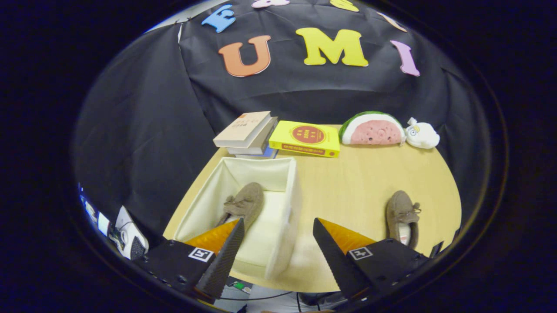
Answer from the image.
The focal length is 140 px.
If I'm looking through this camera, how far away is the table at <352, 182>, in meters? roughly 0.392 meters
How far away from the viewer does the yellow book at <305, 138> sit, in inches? roughly 20.4 inches
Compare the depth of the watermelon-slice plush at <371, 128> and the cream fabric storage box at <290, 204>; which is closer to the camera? the cream fabric storage box
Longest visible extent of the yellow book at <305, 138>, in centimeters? roughly 26.4 centimeters
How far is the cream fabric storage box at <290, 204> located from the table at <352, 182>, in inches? roughly 10.4 inches
